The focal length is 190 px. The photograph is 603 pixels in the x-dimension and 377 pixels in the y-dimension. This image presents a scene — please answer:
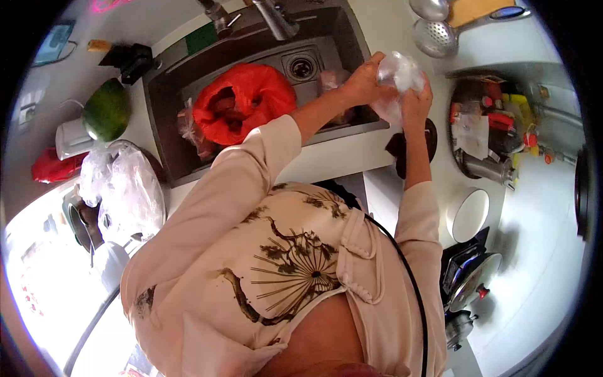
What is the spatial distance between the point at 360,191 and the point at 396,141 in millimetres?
876

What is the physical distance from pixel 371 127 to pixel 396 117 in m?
0.090

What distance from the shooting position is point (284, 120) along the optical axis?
295mm

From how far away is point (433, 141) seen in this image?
413mm

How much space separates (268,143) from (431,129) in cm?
43.0

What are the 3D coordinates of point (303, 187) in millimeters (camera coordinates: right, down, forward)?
(11, -9, 409)

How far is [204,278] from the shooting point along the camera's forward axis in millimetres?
122

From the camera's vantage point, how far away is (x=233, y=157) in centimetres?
25.8

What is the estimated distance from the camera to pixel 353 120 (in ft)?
1.943

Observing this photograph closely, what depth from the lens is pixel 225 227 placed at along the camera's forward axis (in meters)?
0.168

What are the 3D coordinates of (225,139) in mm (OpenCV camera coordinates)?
(-204, -150, 500)

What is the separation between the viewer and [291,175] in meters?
0.525

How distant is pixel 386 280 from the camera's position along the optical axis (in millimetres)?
190

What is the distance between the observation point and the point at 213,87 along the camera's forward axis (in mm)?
449

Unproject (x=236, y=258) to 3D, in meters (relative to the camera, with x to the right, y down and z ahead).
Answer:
(-0.051, 0.054, 0.146)
